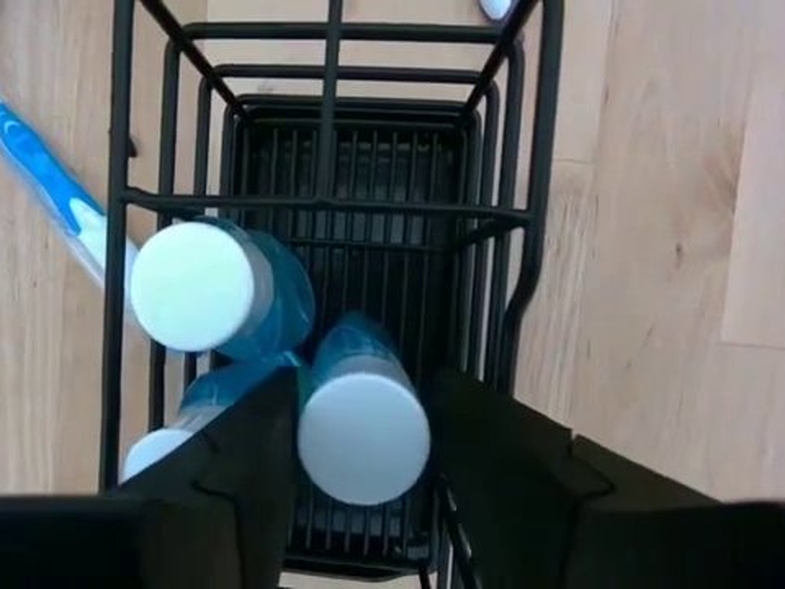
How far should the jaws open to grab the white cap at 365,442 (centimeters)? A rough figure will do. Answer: 2
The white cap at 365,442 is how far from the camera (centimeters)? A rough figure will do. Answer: 9
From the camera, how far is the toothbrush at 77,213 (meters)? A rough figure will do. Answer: 0.19
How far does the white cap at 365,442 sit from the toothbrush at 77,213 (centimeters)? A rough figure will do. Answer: 15
